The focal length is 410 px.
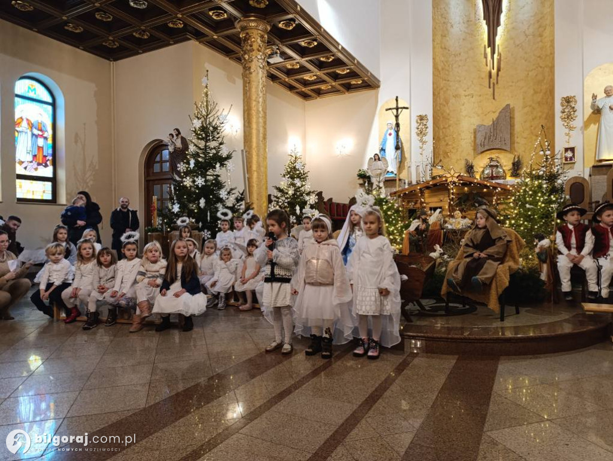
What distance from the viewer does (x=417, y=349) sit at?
184 inches

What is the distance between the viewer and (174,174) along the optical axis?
11117 mm

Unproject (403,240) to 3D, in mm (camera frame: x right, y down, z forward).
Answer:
(2160, 227, 9266)

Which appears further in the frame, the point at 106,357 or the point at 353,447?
the point at 106,357

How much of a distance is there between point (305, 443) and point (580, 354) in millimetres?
3564

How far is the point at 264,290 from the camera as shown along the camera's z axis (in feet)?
15.0

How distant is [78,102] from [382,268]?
11.7m

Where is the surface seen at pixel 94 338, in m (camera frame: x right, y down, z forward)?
(-2.64, 1.34, 5.16)

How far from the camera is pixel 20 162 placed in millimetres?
11109

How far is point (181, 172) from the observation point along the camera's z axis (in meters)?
10.4

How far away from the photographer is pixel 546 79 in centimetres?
1505

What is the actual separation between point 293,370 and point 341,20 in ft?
41.6

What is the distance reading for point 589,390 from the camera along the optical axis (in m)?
3.48

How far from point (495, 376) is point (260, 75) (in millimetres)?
9316

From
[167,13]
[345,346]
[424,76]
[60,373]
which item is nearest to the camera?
[60,373]

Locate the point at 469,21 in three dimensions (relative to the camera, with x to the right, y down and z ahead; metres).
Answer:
(6.54, -8.38, 16.64)

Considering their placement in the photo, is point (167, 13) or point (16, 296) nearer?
point (16, 296)

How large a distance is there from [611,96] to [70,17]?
15543 mm

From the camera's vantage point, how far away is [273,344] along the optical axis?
4566mm

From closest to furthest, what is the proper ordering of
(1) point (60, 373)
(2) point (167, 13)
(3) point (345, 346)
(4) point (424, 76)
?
(1) point (60, 373), (3) point (345, 346), (2) point (167, 13), (4) point (424, 76)

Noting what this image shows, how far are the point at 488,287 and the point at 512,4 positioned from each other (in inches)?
602

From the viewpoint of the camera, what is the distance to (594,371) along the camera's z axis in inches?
157

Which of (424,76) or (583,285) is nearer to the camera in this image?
(583,285)
